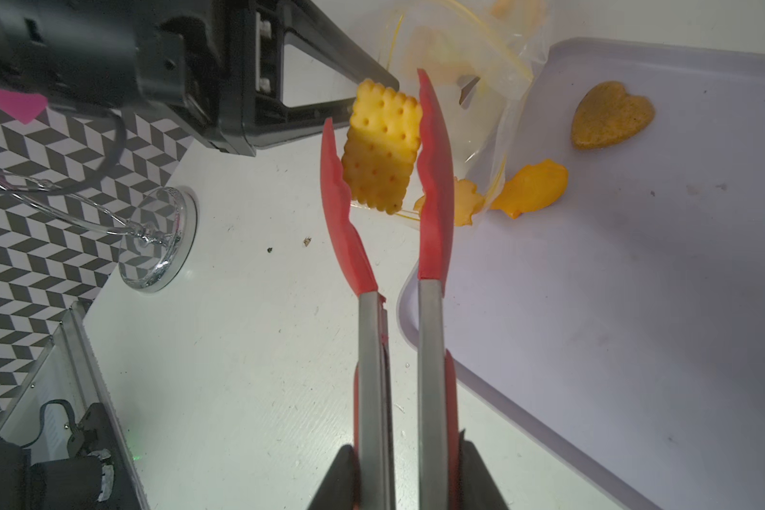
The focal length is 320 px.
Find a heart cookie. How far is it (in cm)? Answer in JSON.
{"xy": [614, 114], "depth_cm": 23.4}
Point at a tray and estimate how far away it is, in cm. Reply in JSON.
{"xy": [633, 308], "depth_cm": 21.0}
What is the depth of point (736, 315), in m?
0.188
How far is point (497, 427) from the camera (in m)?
0.225
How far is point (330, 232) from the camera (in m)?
0.106
